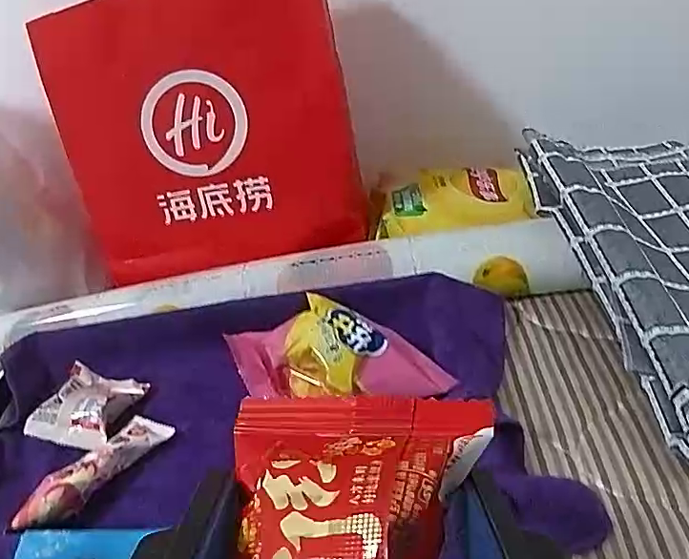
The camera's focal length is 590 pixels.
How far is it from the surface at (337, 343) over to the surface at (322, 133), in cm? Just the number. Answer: 18.3
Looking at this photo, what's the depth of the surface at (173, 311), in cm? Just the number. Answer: 42.2
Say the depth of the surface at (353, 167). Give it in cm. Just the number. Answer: 44.1
